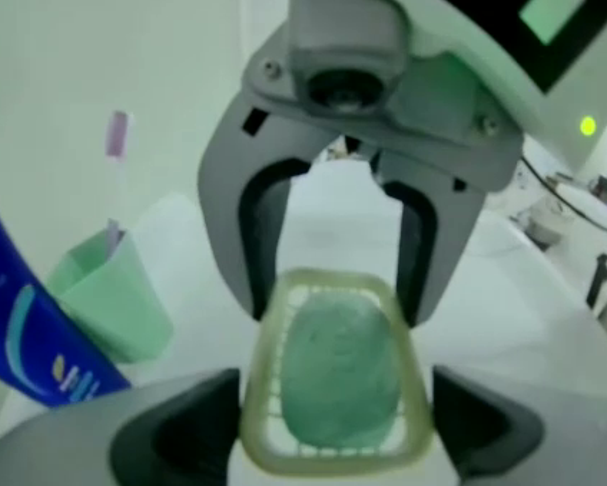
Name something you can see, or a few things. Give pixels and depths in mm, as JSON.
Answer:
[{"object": "dish", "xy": [338, 379], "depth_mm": 54}]

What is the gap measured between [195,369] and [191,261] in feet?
0.45

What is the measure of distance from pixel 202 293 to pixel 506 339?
0.30 meters

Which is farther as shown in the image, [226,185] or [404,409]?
[226,185]

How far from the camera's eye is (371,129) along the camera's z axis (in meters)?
0.08

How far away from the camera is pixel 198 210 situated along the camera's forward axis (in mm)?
307

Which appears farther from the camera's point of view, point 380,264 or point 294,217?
point 294,217

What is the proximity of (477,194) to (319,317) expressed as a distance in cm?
9.9

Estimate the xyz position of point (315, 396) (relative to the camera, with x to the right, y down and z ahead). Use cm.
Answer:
(0.2, 4.2, 5.1)

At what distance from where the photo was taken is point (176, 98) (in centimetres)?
44.5

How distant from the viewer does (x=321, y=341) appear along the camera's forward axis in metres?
0.06

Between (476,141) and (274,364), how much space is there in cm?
12.3

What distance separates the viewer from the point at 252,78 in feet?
0.26

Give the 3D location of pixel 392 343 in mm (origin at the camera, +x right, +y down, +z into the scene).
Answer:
(33, 38, 71)

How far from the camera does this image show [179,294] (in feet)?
0.68

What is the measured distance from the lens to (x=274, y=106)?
8.5cm

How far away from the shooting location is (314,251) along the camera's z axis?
0.25 meters
